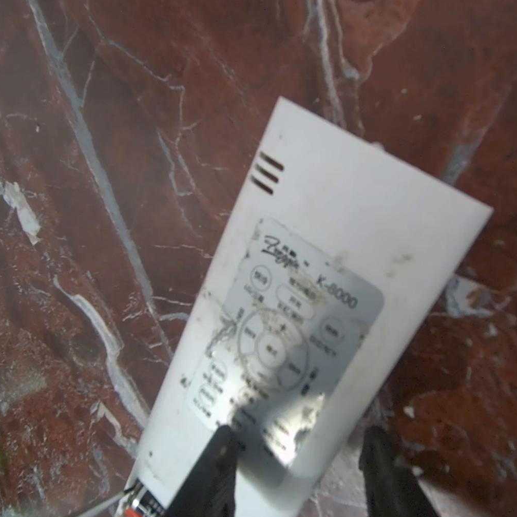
lateral correction for the batteries located at (138, 512): left
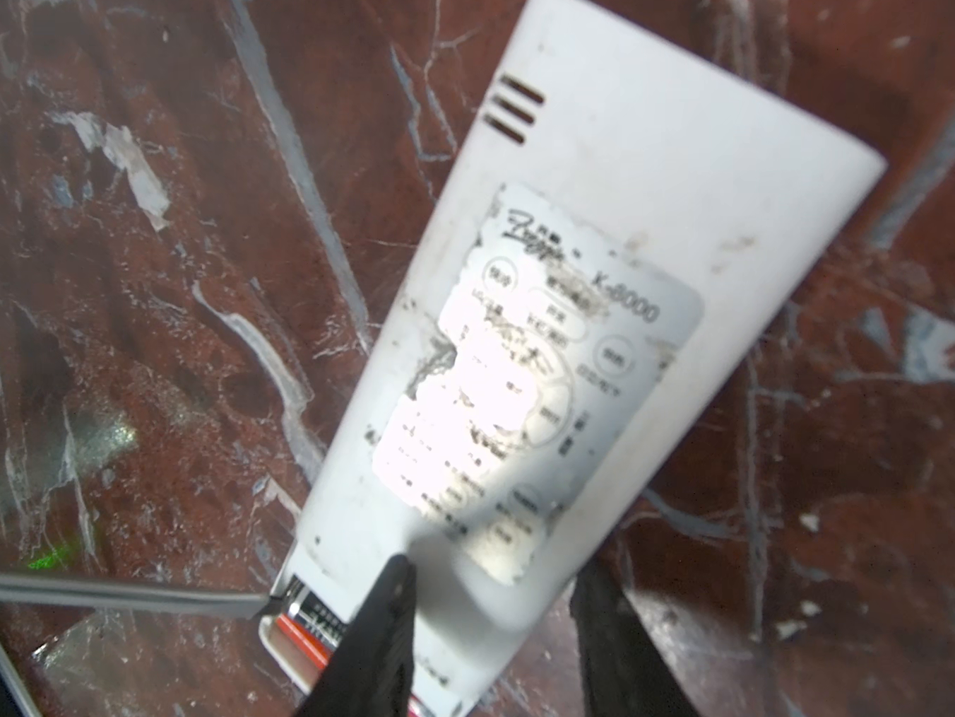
lateral correction for the batteries located at (310, 623): left
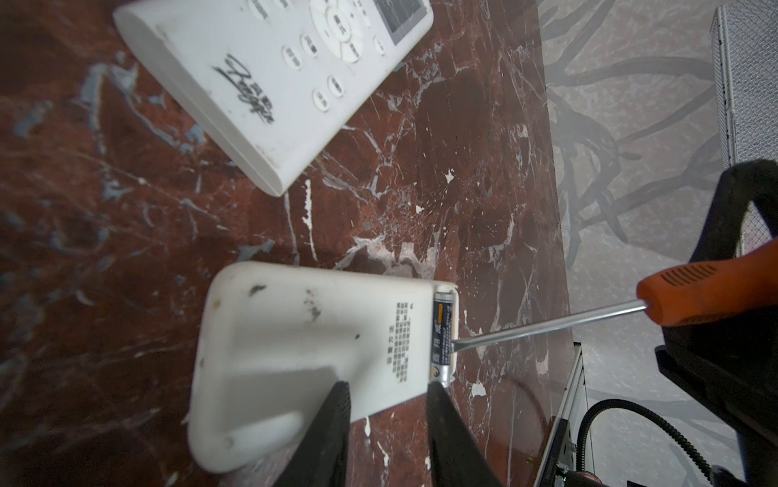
lateral correction for the orange-handled screwdriver located at (707, 290): right
